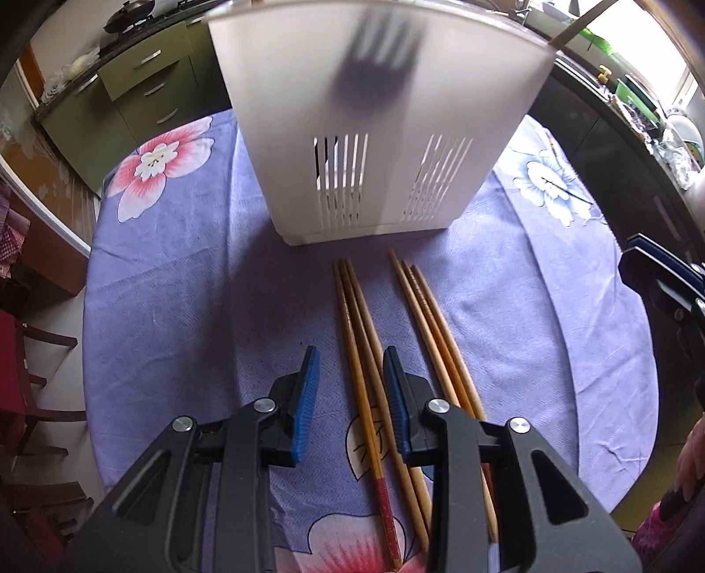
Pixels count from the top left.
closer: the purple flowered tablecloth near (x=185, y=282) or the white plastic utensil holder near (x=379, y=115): The white plastic utensil holder.
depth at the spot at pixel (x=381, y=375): 0.163 m.
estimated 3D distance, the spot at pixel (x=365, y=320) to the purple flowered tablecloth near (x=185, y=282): 0.139 m.
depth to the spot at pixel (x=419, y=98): 0.087 m.
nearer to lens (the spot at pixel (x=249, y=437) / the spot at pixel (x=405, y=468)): The spot at pixel (x=249, y=437).
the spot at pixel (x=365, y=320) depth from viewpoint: 0.175 m.
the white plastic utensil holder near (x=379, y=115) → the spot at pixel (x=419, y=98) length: 0.019 m.
